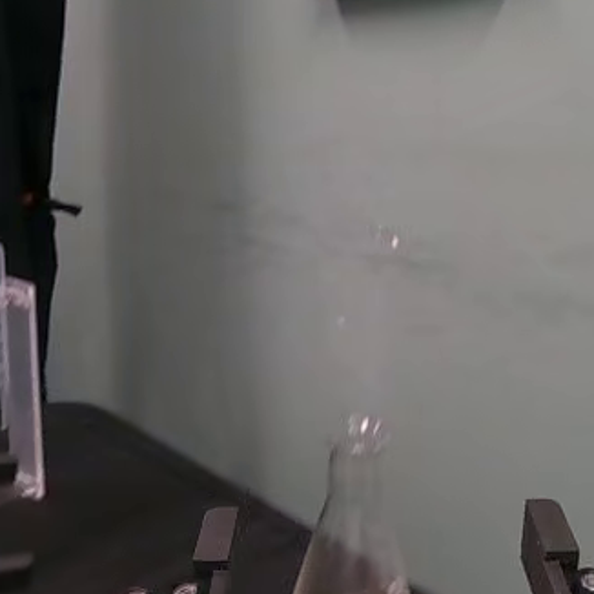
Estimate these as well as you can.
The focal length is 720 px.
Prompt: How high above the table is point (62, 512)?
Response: 0 millimetres.

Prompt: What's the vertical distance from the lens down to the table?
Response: 335 millimetres.

